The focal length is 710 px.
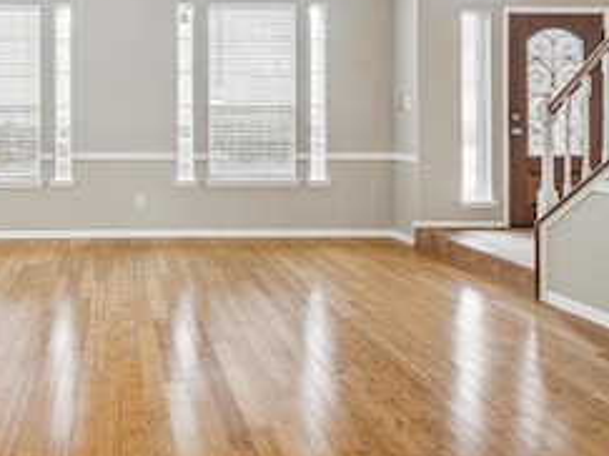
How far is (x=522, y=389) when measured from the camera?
3755mm

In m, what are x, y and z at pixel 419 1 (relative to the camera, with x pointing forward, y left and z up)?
(7.09, -1.06, 2.21)

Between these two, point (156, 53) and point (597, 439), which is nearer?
point (597, 439)

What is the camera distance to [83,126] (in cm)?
700

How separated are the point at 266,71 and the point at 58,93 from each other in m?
2.21

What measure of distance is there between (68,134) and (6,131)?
652mm

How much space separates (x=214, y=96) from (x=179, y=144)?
24.6 inches

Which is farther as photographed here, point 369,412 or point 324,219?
point 324,219

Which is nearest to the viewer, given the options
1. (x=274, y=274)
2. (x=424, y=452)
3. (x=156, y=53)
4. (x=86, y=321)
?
(x=424, y=452)

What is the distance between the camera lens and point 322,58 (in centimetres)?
757

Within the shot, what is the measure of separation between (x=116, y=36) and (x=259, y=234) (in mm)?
2571

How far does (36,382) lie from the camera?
3.31 meters

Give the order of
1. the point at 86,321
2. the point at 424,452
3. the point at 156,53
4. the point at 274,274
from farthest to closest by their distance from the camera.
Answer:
the point at 156,53, the point at 274,274, the point at 86,321, the point at 424,452

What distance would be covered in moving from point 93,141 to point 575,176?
4680 millimetres

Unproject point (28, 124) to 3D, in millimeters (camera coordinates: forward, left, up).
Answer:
(6827, 2837, 1053)

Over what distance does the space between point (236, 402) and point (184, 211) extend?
14.3 feet

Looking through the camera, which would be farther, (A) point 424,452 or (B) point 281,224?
(B) point 281,224

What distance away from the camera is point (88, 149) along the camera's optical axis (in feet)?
23.1

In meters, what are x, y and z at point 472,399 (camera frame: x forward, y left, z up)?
(3.57, -0.69, -0.74)

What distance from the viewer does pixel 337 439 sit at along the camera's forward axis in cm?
302

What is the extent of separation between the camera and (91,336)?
159 inches

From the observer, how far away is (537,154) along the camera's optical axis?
7.48m

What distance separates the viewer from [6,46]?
6.65 metres
